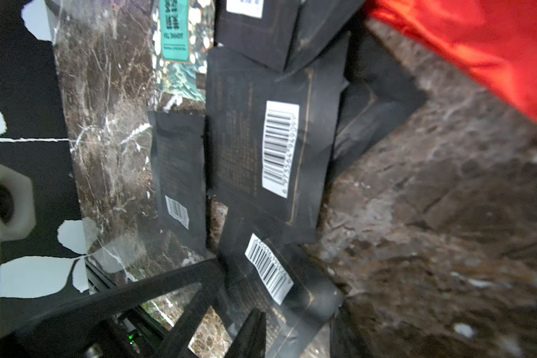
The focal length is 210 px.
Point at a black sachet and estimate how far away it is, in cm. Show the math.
Pixel: (271, 272)
Edge pixels: (219, 244), (310, 342)
Size in the image = √((310 - 219)² + (342 - 244)²) = 134 px
Real size ≈ 7.7 cm
Distance from the camera = focal length · real size / size in the image = 210 · 7.7 / 134 = 12.1 cm
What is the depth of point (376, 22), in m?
0.070
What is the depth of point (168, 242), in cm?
19.0
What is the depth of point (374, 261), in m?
0.083
